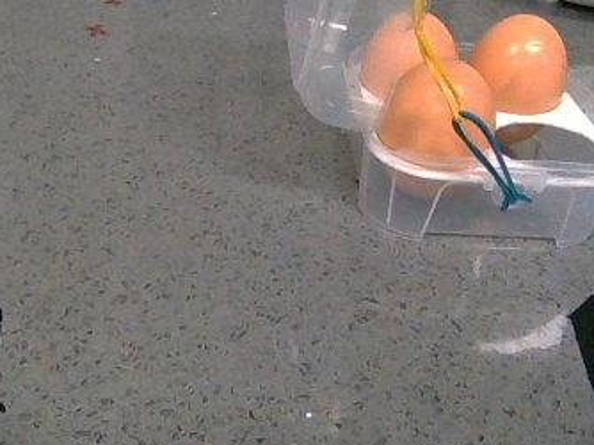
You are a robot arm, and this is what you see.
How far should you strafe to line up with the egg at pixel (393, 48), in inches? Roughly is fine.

2 inches to the right

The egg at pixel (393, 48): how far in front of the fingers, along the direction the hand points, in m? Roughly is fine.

Roughly 0.17 metres

